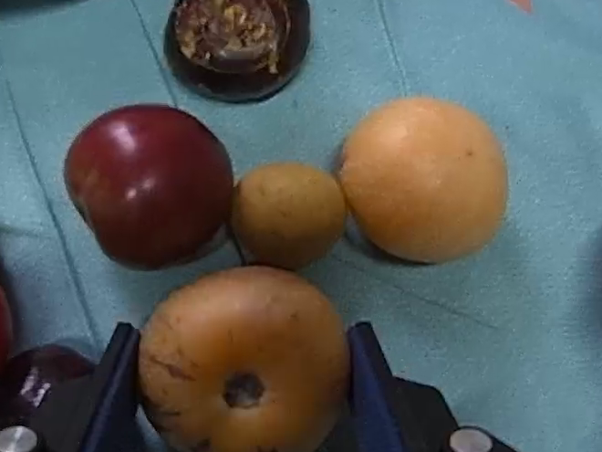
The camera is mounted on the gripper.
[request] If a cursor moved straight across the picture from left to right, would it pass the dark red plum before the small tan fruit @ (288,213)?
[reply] yes
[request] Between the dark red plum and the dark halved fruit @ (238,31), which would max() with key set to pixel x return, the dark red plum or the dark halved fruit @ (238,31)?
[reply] the dark halved fruit
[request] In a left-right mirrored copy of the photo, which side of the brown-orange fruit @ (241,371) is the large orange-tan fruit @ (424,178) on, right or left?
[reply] left
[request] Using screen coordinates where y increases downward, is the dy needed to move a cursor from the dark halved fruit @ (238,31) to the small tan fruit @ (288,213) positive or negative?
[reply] positive
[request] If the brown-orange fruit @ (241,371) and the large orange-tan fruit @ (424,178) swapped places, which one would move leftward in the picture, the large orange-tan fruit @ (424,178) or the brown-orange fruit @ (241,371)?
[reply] the large orange-tan fruit
